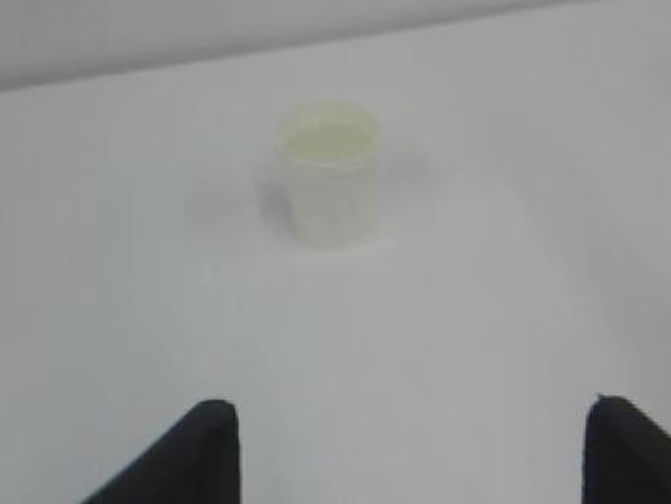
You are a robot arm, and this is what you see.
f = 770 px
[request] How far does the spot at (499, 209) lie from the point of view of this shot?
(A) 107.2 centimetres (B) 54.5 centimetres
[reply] (B) 54.5 centimetres
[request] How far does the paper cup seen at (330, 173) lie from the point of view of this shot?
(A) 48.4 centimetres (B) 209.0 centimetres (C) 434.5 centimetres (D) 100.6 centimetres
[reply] (A) 48.4 centimetres
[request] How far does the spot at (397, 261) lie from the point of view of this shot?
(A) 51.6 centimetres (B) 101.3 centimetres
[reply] (A) 51.6 centimetres
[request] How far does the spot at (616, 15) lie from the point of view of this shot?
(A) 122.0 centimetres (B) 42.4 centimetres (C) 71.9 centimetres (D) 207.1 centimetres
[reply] (C) 71.9 centimetres
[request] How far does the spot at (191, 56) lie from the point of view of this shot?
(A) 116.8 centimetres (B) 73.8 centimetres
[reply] (B) 73.8 centimetres
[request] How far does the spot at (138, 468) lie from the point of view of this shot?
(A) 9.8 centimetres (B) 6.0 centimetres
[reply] (A) 9.8 centimetres
